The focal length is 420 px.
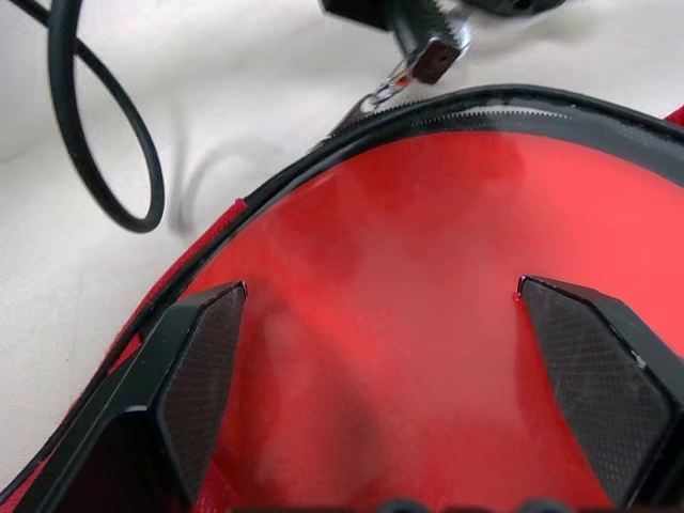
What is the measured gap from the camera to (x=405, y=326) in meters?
0.106

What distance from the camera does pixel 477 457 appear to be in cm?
8.8

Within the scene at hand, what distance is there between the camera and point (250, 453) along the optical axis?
0.305ft

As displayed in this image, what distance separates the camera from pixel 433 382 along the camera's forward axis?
0.099 meters

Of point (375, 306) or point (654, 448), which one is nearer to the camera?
point (654, 448)

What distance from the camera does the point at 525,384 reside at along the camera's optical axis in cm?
9.5

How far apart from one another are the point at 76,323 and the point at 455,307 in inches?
4.83

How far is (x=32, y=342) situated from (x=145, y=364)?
0.340 ft

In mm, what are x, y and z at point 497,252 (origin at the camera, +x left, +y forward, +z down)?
(-43, 113, -1)

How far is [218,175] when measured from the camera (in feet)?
0.552

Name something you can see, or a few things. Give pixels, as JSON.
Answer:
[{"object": "black cable", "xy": [92, 128]}]

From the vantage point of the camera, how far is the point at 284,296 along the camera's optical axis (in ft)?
0.369

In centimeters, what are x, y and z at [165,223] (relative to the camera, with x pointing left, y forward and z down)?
(6.4, 15.8, -1.2)

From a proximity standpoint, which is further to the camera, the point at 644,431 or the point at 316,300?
the point at 316,300

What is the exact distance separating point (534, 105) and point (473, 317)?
0.075 m

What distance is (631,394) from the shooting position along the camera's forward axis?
0.065m

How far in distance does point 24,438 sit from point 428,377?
0.385 ft

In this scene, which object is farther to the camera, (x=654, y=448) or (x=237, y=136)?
(x=237, y=136)
